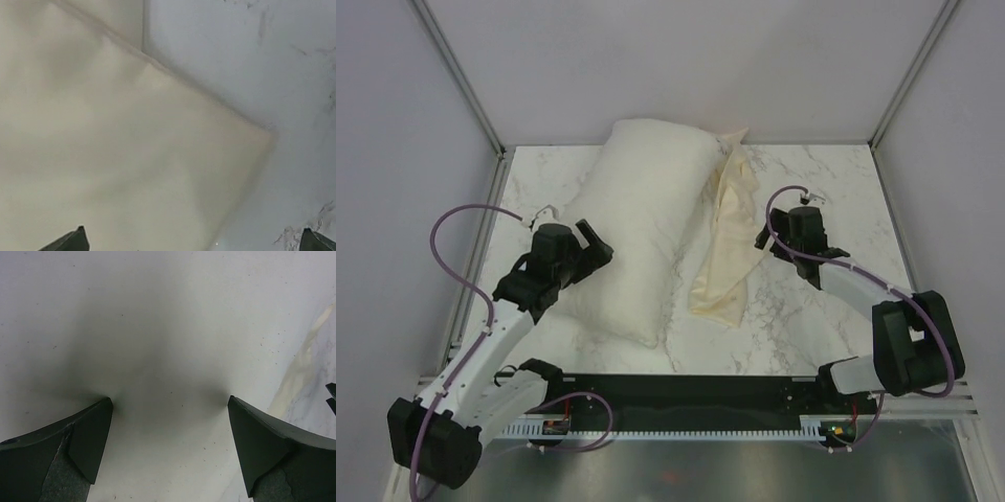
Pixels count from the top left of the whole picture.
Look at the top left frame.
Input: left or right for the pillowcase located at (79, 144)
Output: Left
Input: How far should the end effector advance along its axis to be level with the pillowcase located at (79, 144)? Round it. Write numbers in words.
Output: Eight centimetres
